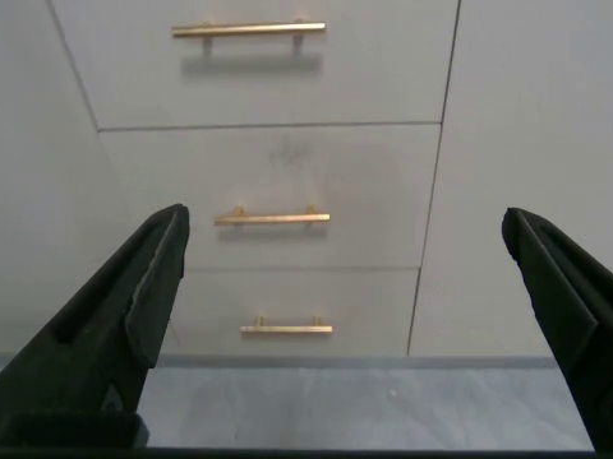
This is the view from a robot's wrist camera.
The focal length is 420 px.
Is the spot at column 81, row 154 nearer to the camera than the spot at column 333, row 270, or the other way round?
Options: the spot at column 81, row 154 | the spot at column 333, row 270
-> the spot at column 81, row 154
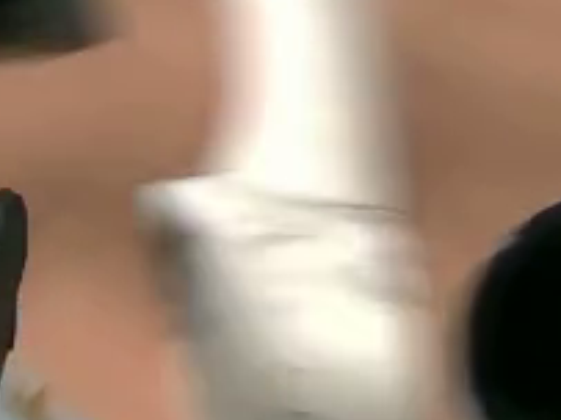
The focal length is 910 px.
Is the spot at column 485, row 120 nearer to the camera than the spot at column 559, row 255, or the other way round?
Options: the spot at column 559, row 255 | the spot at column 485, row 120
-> the spot at column 559, row 255
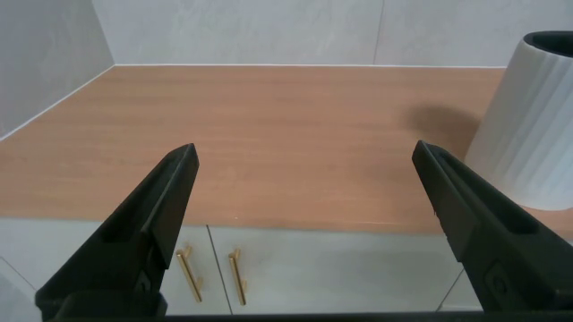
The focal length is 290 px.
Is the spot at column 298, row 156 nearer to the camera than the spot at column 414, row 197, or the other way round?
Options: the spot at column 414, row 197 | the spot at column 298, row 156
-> the spot at column 414, row 197
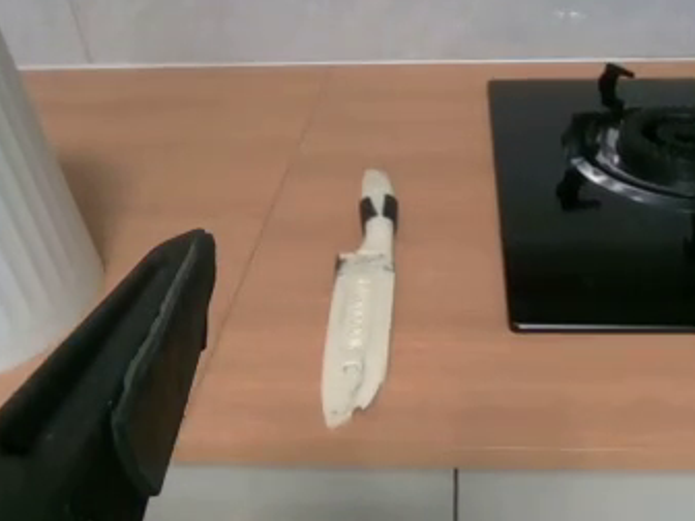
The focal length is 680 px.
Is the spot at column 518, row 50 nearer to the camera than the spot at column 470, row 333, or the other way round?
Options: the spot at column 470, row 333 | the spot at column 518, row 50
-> the spot at column 470, row 333
